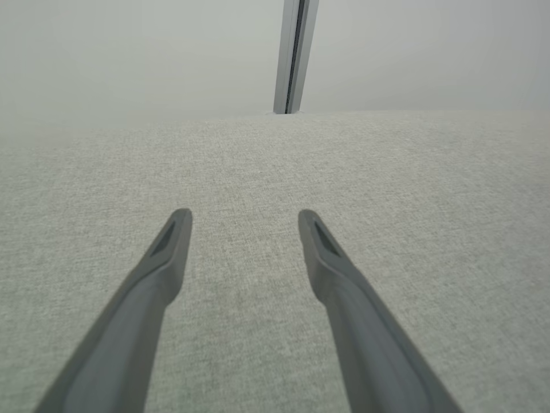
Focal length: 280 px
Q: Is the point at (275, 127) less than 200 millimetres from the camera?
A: No.
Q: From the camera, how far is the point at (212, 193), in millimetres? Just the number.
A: 194
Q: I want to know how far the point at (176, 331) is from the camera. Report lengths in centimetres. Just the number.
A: 12.2
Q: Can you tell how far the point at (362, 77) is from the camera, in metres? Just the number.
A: 0.632
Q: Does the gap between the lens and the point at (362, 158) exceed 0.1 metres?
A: Yes.
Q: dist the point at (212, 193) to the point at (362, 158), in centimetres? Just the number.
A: 13.4
